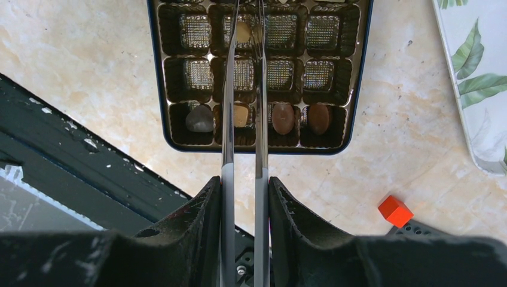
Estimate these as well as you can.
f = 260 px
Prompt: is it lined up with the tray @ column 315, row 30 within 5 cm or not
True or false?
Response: False

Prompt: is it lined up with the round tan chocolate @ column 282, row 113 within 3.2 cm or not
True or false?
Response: False

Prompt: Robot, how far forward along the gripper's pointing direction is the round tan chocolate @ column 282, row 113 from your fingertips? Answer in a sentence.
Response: The remaining forward travel before the fingers are even with the round tan chocolate @ column 282, row 113 is 12.1 cm.

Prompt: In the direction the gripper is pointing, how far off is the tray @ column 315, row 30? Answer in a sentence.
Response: Looking down the gripper's axis, the fingertips are behind the tray @ column 315, row 30 by 15.2 cm.

